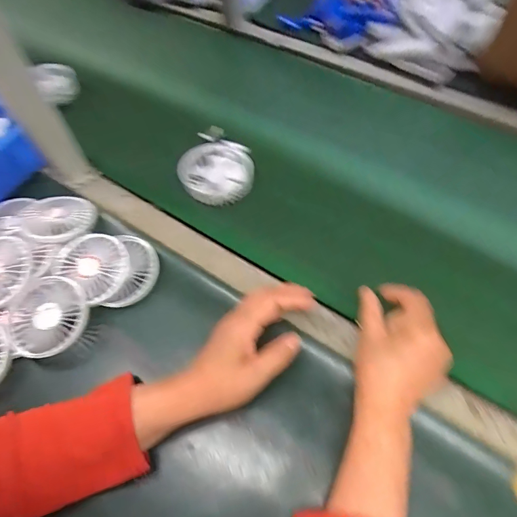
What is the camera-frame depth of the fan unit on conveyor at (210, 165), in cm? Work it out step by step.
Opposite edges: (187, 150), (248, 193)
Real size across the view ≈ 11.0 cm
Size in pixels = √((248 − 187)² + (193 − 150)²) = 75 px
Focal length ≈ 380 px
Distance = focal length × real size / size in pixels = 380 × 11.0 / 75 = 55.7 cm
